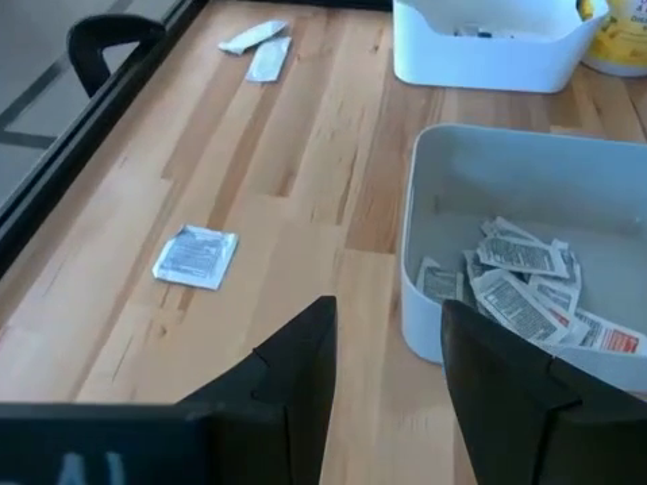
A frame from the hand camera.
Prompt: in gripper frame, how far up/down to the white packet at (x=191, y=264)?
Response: 6 cm down

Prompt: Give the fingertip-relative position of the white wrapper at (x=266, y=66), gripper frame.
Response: 11 cm to the left, 8 cm up and 42 cm forward

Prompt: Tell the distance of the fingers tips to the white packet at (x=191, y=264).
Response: 25 cm

